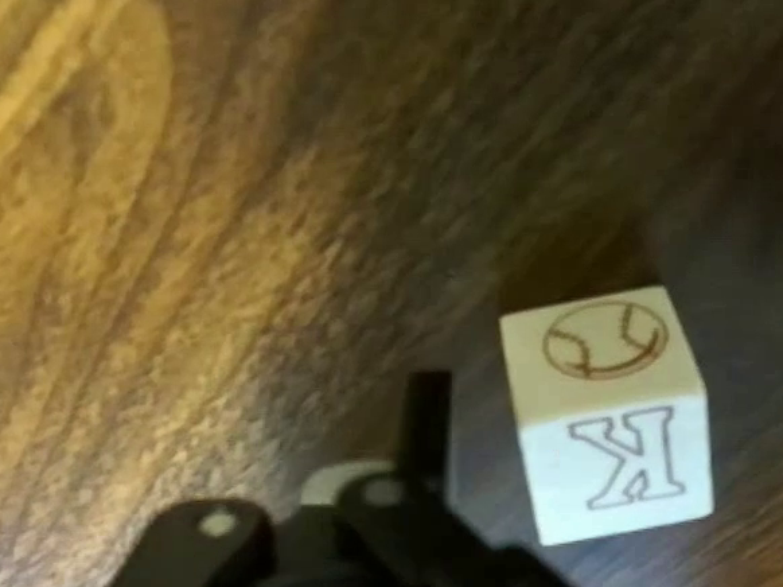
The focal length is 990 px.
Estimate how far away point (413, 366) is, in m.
0.184
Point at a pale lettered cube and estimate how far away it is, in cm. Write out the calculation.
Position in the image: (608, 392)
Edge pixels: (591, 299), (632, 529)
Size in pixels = sqrt((632 - 591)^2 + (529 - 299)^2) = 234 px
Real size: about 4.0 cm
Distance = focal length * real size / size in pixels = 990 * 4.0 / 234 = 16.9 cm
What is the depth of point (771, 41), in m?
0.153
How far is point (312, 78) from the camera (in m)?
0.151
